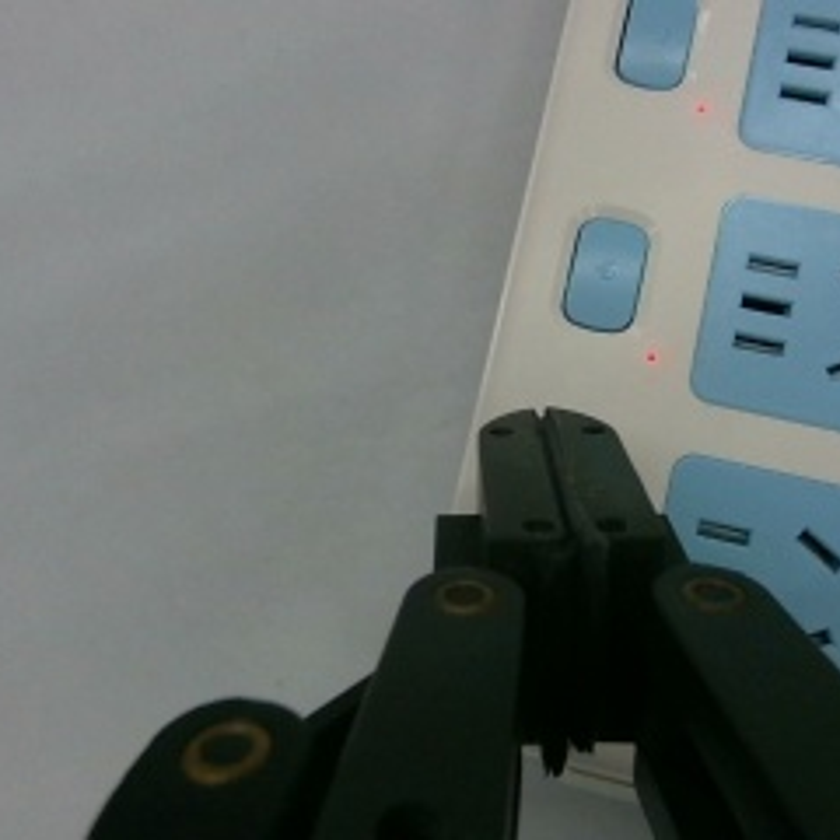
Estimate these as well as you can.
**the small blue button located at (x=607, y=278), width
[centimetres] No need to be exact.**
1 cm

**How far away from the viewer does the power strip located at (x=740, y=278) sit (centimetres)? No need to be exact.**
12 cm

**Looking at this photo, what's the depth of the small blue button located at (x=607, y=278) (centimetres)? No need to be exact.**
12 cm

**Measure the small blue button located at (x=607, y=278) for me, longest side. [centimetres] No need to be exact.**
2 cm

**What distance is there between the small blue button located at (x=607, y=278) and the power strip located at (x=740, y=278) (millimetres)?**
21 mm

